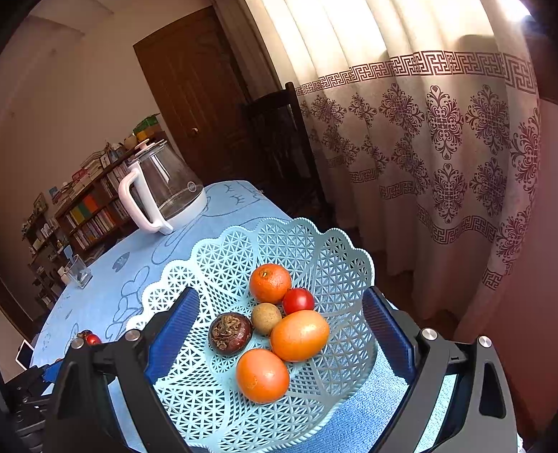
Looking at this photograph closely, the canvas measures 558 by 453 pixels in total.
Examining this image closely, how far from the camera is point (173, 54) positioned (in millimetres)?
1376

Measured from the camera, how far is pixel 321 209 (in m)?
1.29

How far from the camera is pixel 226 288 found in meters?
0.23

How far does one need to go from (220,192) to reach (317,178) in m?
0.79

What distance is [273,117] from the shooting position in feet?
3.73

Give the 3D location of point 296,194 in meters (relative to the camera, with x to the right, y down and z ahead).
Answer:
(0.106, -0.192, 1.318)

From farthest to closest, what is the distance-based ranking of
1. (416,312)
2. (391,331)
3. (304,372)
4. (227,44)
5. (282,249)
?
(227,44), (416,312), (282,249), (304,372), (391,331)

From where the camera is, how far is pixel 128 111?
57.80 inches

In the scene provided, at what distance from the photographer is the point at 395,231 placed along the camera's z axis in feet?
2.42

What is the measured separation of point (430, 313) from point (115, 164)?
2.38 m

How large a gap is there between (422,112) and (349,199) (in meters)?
0.75

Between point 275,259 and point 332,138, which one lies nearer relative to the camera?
point 275,259

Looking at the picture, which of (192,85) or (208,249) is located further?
(192,85)

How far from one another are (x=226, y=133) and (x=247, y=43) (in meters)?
0.87

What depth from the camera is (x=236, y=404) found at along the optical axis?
0.403 ft

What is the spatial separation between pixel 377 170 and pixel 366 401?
0.69 m

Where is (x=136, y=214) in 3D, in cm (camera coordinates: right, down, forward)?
(-27.6, -2.4, 36.2)

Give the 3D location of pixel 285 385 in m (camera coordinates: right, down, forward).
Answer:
(0.004, 0.104, 0.117)

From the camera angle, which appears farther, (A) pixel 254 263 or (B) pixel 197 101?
(B) pixel 197 101

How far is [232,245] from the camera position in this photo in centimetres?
24.1

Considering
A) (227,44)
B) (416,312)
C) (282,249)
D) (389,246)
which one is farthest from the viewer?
(227,44)

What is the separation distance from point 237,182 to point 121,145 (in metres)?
1.71

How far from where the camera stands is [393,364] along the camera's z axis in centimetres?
6.7
